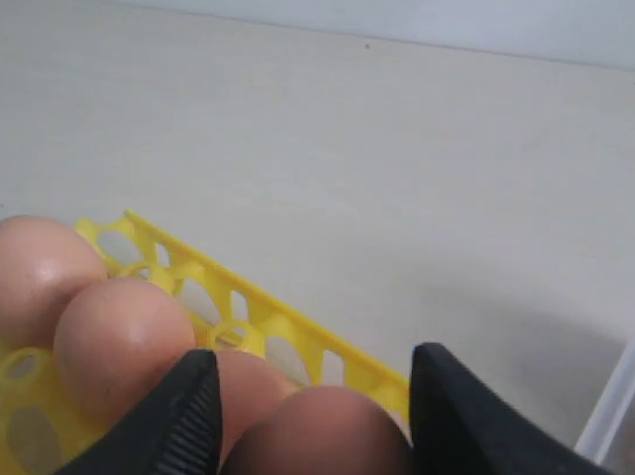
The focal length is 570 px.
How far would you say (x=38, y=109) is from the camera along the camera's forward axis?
0.389 meters

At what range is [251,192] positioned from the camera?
0.314 metres

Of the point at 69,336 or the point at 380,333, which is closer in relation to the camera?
the point at 69,336

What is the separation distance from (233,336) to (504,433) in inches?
5.27

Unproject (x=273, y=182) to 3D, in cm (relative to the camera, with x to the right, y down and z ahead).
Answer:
(-2.4, -3.1, 31.8)

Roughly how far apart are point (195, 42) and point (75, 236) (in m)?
0.266

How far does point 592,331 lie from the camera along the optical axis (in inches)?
9.40

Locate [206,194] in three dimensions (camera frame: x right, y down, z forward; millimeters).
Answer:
(-62, -24, 316)

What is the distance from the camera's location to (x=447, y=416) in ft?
0.287

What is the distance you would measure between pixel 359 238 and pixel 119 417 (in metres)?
0.148

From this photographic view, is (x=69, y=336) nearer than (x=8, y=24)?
Yes

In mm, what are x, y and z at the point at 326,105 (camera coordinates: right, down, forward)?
(6, -85, 365)

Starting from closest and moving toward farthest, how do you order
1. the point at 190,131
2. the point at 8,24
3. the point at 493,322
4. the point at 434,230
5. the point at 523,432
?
the point at 523,432, the point at 493,322, the point at 434,230, the point at 190,131, the point at 8,24

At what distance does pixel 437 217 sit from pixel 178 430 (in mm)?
225

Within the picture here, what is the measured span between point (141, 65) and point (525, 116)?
0.269 meters

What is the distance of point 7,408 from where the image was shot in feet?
0.601

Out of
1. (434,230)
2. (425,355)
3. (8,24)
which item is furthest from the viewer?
(8,24)

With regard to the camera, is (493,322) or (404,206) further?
(404,206)

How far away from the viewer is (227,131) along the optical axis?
0.355 metres

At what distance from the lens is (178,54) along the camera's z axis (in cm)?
42.4

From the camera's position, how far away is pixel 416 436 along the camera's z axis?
0.102m

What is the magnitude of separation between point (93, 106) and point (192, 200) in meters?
0.130

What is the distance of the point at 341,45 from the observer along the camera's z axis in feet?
1.351
